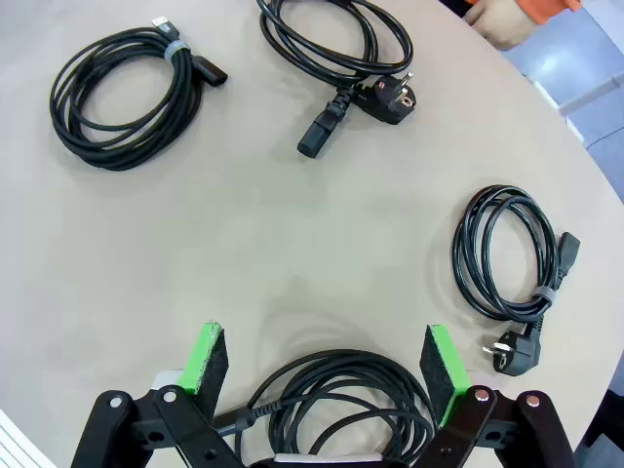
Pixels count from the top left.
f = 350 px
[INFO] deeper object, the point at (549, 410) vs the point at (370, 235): The point at (370, 235).
